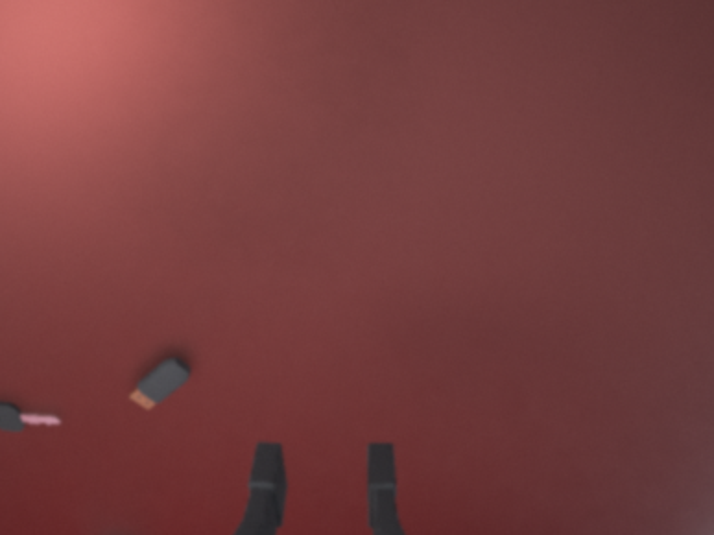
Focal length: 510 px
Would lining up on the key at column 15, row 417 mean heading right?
No
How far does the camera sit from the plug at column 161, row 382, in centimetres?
25.5
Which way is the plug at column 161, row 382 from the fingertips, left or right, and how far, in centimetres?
left 9.6
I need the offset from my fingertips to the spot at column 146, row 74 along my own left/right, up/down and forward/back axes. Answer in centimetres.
left 7.4, up 10.9, forward 9.4
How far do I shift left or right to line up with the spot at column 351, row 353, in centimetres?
right 0.6
